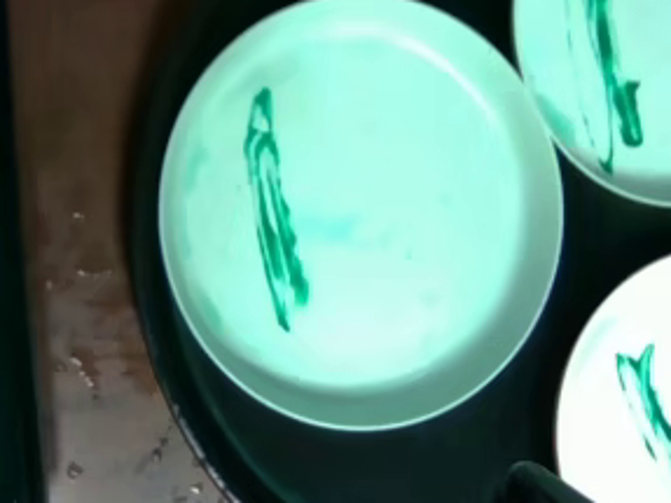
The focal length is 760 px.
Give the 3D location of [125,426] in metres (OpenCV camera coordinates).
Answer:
(-0.090, 0.075, 0.316)

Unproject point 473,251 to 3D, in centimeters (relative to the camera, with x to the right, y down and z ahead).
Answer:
(6.2, 0.0, 36.7)

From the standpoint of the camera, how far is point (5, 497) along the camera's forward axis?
0.968ft

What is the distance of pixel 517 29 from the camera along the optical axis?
354 mm

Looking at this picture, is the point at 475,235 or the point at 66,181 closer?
the point at 66,181

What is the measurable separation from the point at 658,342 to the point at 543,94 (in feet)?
0.45

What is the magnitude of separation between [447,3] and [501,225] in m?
0.11

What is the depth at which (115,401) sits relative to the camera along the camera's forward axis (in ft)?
1.03

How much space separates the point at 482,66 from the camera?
353mm

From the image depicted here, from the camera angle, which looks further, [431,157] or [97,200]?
[431,157]

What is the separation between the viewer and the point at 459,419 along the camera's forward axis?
368 mm

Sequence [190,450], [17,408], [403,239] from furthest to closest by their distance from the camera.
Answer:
[403,239] → [190,450] → [17,408]

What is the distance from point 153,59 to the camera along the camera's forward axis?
0.32m

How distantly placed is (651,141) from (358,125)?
153mm

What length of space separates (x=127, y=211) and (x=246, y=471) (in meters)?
0.12

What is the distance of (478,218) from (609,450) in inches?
5.16

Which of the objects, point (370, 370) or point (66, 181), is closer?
point (66, 181)

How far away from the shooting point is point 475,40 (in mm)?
345

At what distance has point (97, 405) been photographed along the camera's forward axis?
0.31m

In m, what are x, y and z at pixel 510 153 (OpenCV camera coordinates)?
(0.080, -0.046, 0.367)

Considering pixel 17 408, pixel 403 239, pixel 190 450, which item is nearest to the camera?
pixel 17 408

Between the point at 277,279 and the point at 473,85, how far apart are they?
0.13 metres

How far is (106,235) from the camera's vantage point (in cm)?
31.1
